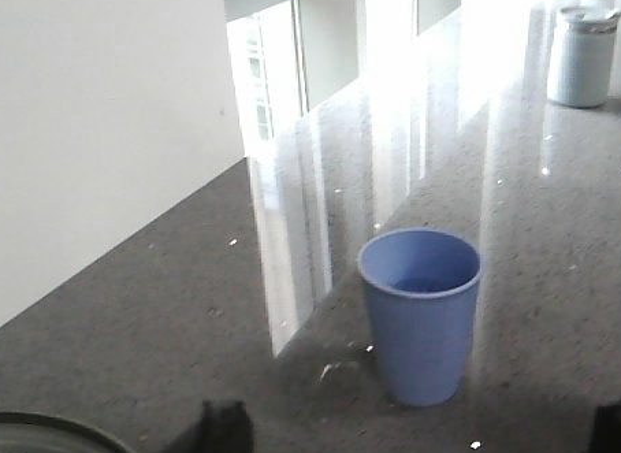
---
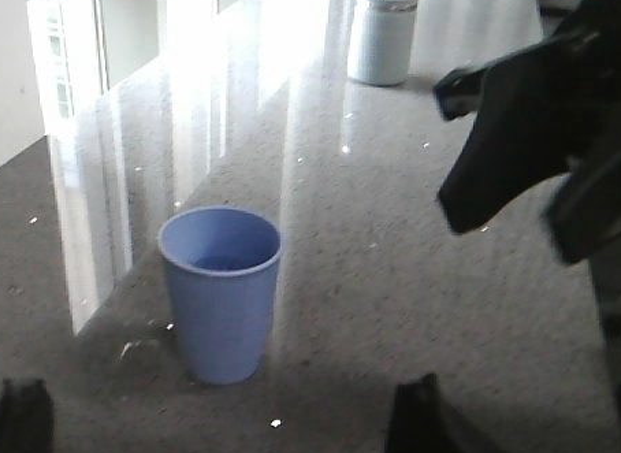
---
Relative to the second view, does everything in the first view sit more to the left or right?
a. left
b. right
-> b.
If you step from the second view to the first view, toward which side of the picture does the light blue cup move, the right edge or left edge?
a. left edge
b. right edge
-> b.
